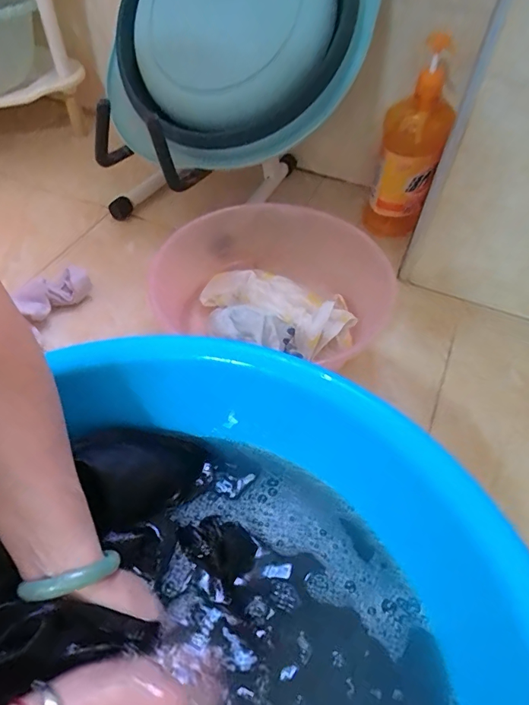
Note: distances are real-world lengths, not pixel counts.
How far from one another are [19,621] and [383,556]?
264 mm

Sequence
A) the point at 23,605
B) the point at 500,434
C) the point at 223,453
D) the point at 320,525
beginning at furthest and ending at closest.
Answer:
the point at 500,434 → the point at 223,453 → the point at 320,525 → the point at 23,605

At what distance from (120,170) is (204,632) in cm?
80.4

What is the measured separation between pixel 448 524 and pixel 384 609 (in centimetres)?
8.9

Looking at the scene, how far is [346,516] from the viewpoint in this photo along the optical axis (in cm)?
38.1

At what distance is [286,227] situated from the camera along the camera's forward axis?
63.6cm

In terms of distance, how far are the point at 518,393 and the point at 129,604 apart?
49.5 centimetres

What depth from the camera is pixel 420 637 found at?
0.325 meters

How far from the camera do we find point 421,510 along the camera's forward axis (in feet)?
1.067

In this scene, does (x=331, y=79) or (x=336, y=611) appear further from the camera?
(x=331, y=79)

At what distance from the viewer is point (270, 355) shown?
1.197 feet

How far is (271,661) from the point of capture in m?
0.305

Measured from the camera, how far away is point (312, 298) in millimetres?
604

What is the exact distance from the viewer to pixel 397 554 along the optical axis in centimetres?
35.8

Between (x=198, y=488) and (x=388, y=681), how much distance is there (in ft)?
0.647

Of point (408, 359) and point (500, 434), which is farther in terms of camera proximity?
point (408, 359)

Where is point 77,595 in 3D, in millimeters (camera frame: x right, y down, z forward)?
(-126, 164, 299)

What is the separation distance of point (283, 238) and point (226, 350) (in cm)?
32.9

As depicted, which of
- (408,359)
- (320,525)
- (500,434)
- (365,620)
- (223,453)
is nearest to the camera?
(365,620)

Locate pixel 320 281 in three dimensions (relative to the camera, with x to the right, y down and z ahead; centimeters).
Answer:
(8.0, -10.2, 63.6)

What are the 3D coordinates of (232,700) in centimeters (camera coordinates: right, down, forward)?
(-2.1, 22.8, 28.9)

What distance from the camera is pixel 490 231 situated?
0.574 meters
